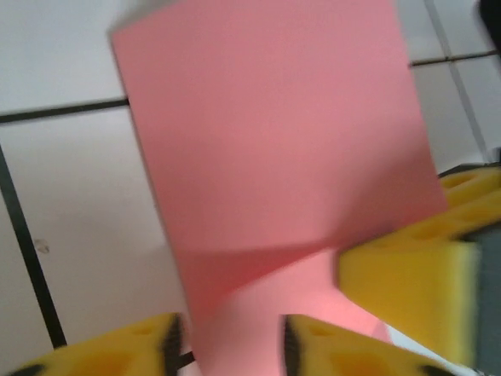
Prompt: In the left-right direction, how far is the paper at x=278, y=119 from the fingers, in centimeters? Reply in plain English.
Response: Taken left-right from the claw, the paper at x=278, y=119 is located 1.6cm to the right.

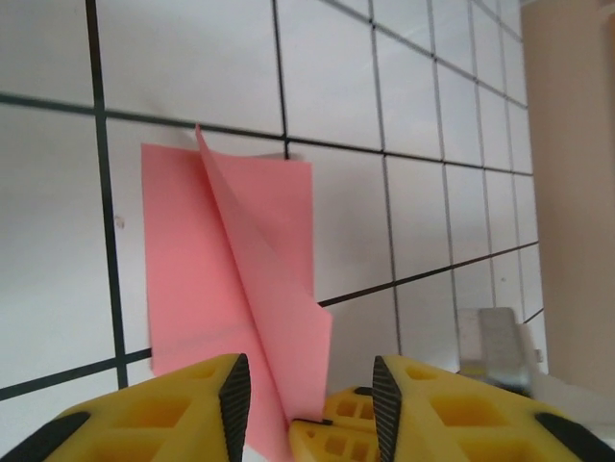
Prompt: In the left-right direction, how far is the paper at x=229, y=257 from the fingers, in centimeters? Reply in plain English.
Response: Taken left-right from the claw, the paper at x=229, y=257 is located 4.0cm to the left.

